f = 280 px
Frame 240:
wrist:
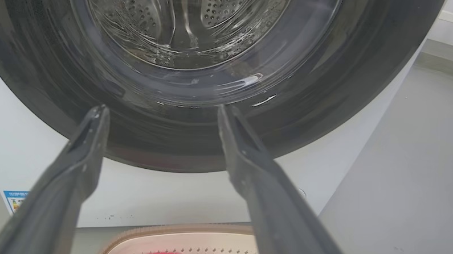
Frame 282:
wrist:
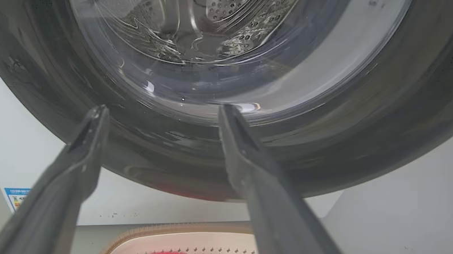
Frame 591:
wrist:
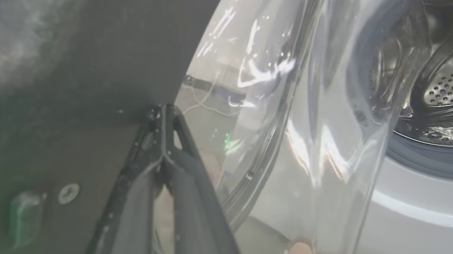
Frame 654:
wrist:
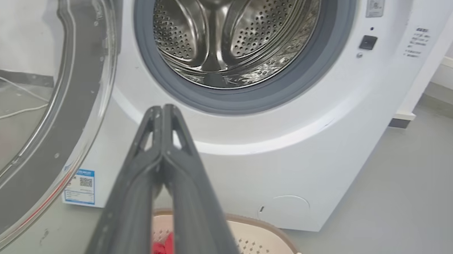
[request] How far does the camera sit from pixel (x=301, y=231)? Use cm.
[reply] 77.8 centimetres
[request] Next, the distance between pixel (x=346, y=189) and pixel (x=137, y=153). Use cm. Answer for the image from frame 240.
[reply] 60.4 centimetres
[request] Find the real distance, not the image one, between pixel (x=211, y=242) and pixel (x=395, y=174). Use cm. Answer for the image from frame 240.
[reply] 63.2 centimetres
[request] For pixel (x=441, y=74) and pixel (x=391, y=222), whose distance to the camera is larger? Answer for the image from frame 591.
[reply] pixel (x=441, y=74)
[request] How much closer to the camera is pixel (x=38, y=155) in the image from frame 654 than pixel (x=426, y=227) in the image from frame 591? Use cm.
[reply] 28.4 centimetres
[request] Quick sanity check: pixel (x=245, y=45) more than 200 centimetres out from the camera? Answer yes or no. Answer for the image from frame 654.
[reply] no
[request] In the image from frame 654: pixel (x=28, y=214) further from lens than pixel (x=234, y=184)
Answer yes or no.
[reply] no
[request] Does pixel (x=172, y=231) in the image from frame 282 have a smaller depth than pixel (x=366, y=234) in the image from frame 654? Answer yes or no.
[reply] yes
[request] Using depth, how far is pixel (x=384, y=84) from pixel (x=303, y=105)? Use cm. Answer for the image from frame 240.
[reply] 9.7 centimetres
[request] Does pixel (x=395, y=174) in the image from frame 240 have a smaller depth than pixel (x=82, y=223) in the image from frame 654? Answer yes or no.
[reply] no
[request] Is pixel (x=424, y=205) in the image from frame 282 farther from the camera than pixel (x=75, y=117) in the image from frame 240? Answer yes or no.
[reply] yes
